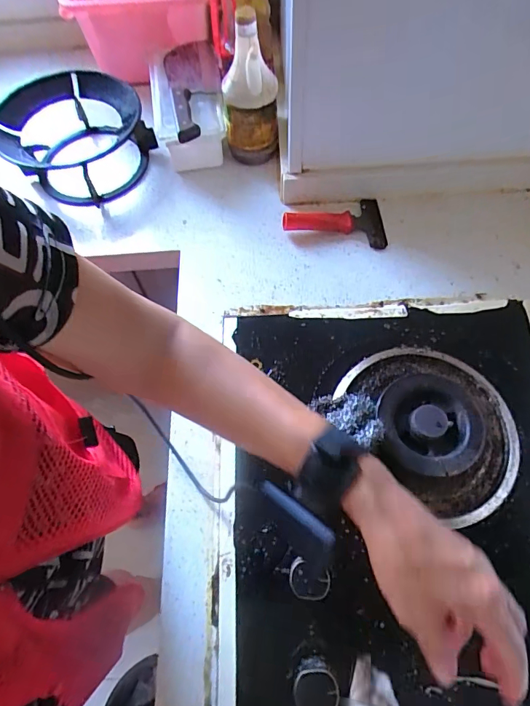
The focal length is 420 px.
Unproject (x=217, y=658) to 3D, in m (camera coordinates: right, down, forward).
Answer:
(-0.048, 0.310, 0.426)

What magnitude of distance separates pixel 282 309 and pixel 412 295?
0.189 m

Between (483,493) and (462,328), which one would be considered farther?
(462,328)

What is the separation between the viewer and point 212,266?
63.6 cm

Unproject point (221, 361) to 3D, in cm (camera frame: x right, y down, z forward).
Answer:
(-3.4, 0.7, 33.1)

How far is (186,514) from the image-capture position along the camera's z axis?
1.602ft

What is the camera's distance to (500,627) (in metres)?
0.256

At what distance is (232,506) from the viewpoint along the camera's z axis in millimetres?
476

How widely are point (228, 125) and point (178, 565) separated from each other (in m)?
0.622

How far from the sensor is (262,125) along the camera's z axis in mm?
661

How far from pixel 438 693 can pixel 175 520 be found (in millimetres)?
311

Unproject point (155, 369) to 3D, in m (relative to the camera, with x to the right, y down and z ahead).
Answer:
(-0.081, 0.012, 0.311)

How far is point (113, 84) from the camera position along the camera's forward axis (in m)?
0.678

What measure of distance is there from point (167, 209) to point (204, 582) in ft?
1.788

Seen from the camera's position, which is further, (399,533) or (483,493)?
(483,493)

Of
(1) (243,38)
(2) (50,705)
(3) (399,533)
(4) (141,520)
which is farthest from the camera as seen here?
(4) (141,520)

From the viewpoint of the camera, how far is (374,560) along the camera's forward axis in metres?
0.275

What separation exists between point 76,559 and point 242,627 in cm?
18.1

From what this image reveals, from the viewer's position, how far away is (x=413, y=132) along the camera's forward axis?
2.916 feet

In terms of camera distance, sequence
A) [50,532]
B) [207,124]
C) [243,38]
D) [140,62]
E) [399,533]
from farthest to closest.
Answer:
[140,62], [207,124], [243,38], [50,532], [399,533]

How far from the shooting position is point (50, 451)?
0.317 meters

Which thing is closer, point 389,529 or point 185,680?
point 389,529

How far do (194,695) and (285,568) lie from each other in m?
0.145
